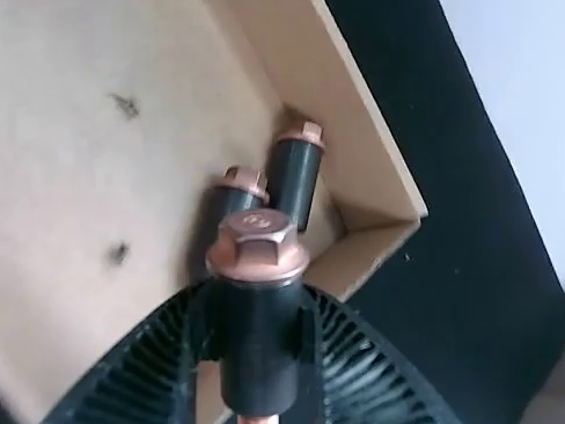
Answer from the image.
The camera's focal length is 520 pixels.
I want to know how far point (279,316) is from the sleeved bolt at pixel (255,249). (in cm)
1.6
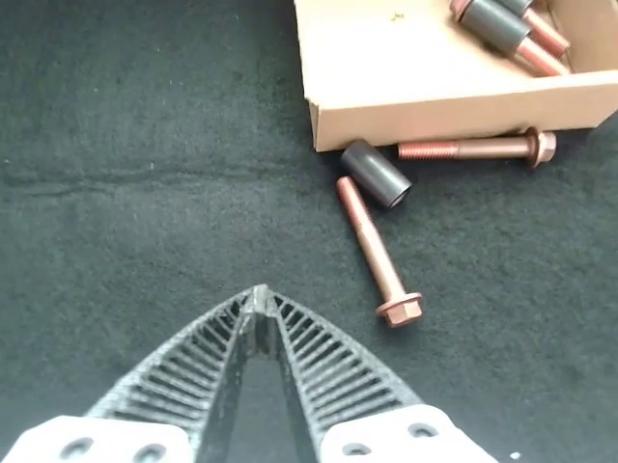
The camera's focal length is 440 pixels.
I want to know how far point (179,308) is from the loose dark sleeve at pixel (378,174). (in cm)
11.7
